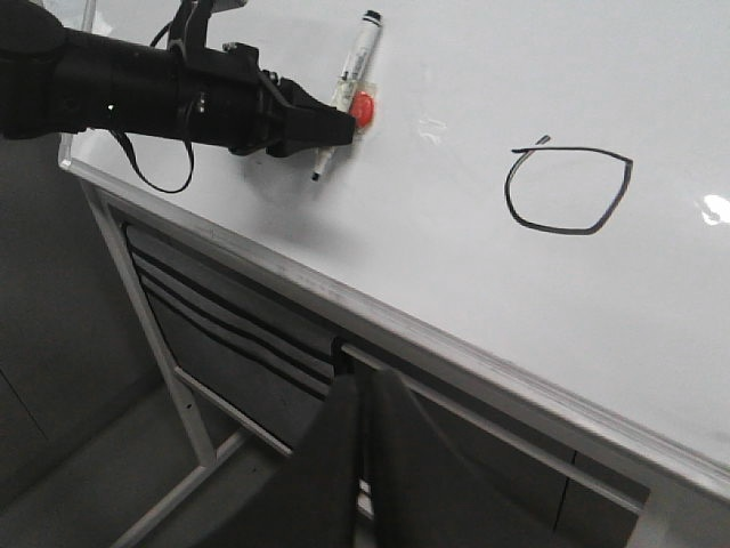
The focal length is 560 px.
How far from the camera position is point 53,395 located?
1208mm

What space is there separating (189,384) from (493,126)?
2.431 ft

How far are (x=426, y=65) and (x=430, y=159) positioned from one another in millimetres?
70

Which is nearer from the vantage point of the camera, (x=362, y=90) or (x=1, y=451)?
(x=362, y=90)

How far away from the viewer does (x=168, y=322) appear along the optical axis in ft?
2.820

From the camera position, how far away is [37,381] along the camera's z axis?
116.4 centimetres

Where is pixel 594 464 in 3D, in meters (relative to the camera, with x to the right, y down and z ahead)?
(0.172, 0.154, 0.431)

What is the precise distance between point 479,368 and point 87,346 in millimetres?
1074

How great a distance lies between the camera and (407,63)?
432 millimetres

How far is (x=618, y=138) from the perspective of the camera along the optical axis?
0.351 m

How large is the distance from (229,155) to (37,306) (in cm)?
77.2

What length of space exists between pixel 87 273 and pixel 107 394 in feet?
1.105

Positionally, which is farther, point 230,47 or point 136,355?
point 136,355

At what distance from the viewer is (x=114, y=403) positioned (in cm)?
134.3

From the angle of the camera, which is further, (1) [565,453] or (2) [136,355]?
(2) [136,355]

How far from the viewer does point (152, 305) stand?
2.830ft

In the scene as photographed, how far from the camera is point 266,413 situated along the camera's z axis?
0.798 meters

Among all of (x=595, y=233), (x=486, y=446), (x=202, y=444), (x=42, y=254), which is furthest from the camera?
(x=202, y=444)

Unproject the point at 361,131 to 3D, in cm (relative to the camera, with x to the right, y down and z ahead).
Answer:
(-0.7, -10.7, 45.9)

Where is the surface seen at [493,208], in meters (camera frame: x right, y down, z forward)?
(0.088, -0.038, 0.399)

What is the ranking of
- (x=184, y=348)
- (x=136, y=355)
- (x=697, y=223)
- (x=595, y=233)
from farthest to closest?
1. (x=136, y=355)
2. (x=184, y=348)
3. (x=595, y=233)
4. (x=697, y=223)

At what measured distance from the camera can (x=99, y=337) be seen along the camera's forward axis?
4.044 feet

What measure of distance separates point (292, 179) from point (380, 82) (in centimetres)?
11.7
